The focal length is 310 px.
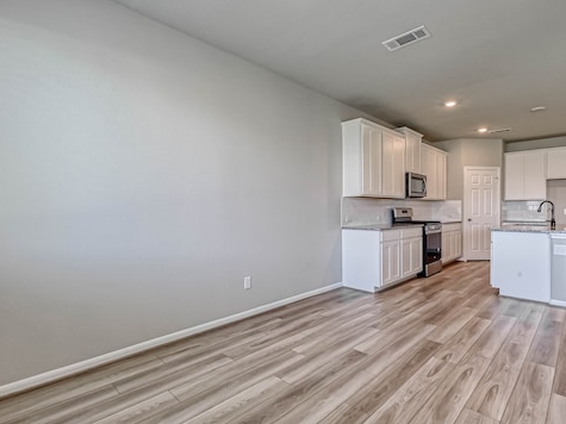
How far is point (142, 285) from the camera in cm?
261

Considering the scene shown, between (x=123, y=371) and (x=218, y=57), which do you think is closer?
(x=123, y=371)

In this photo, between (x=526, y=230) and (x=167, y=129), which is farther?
(x=526, y=230)

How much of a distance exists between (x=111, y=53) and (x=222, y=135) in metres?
1.08

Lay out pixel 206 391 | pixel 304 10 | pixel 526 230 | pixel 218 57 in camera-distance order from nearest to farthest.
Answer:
pixel 206 391, pixel 304 10, pixel 218 57, pixel 526 230

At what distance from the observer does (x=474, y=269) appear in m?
5.62

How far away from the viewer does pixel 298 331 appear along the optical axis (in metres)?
2.92

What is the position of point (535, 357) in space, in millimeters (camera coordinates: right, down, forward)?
(1988, 1146, 2306)

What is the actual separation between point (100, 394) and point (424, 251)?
469 cm

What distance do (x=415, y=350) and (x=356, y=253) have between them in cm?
195

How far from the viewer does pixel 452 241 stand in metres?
6.18

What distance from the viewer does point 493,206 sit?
6.56m

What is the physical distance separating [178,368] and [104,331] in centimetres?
64

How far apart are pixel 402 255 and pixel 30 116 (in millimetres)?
4403

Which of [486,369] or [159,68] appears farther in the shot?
[159,68]

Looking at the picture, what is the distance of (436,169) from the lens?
630 centimetres

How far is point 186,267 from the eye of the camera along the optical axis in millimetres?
2869

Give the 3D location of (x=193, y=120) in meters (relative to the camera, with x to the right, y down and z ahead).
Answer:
(-0.83, -0.85, 2.91)

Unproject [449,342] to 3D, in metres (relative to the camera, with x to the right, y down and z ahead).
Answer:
(1.46, 1.14, 2.61)

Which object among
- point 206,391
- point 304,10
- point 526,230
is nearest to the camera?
point 206,391

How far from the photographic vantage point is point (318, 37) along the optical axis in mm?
2849

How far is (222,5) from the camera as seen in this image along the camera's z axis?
8.06ft

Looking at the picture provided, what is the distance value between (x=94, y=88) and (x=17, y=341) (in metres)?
1.81
